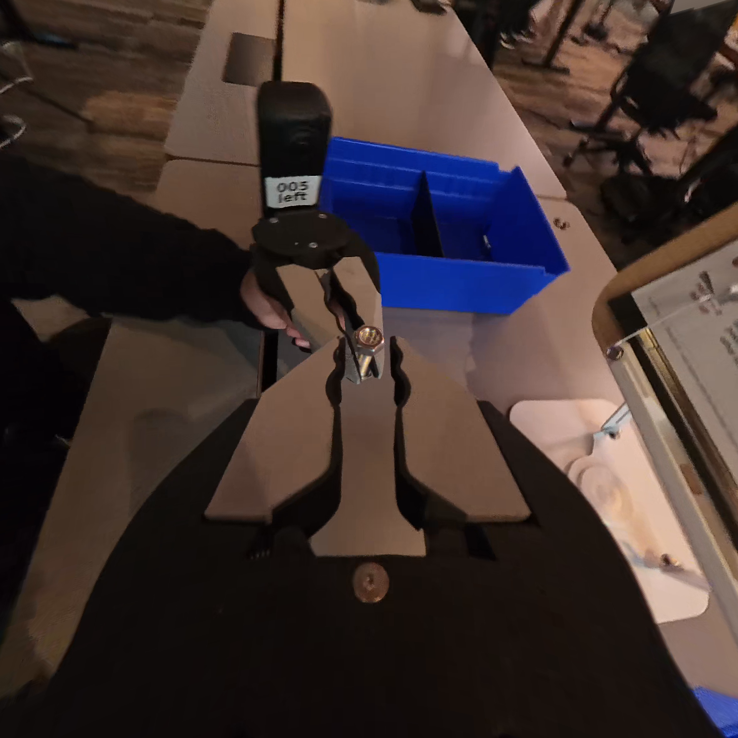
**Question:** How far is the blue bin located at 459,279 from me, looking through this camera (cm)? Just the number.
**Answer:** 36.8

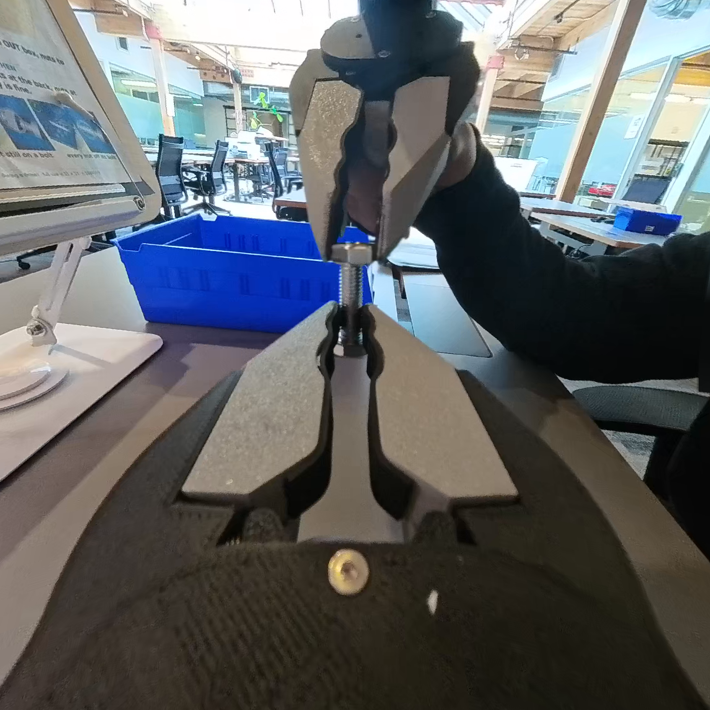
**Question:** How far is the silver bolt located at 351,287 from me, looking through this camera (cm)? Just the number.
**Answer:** 13.0

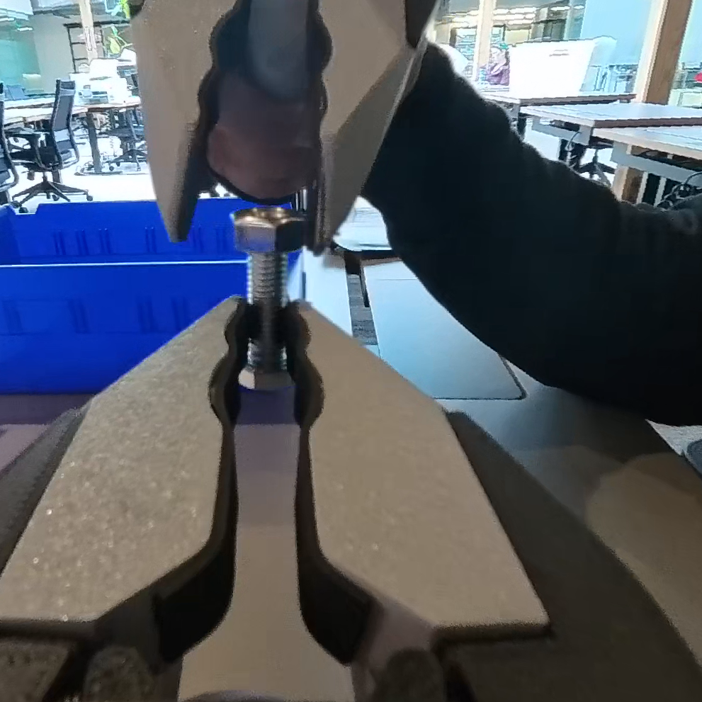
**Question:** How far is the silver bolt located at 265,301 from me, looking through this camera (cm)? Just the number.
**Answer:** 13.3

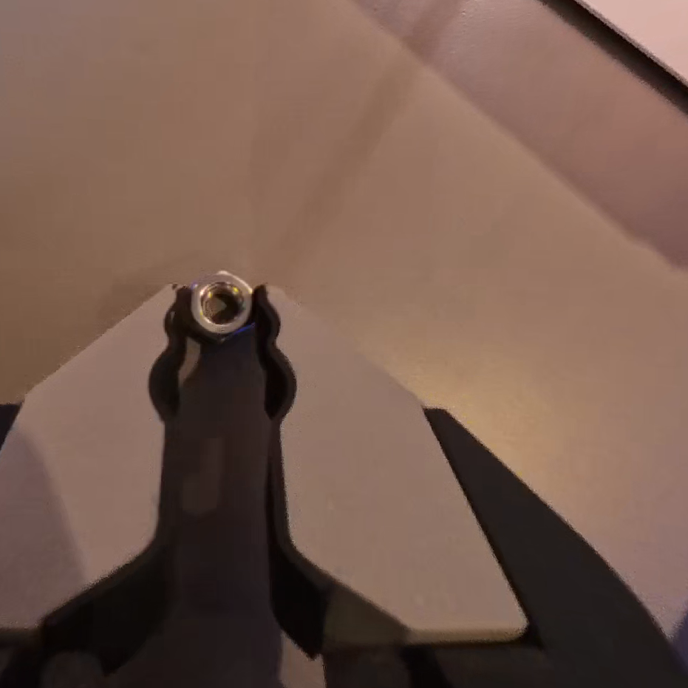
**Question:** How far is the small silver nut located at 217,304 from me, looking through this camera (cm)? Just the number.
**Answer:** 15.1

